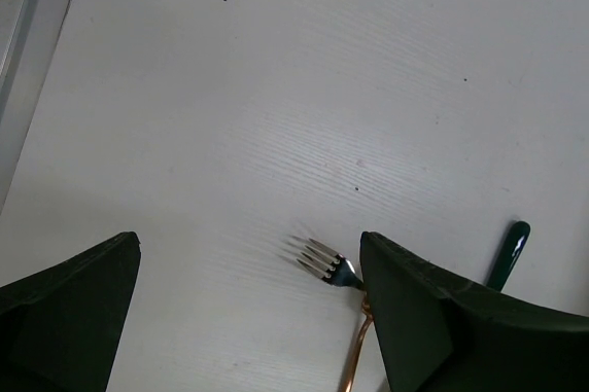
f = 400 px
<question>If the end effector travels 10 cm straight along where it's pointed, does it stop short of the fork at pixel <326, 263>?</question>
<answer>no</answer>
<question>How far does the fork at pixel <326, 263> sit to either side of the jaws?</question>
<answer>6.0 cm to the right</answer>
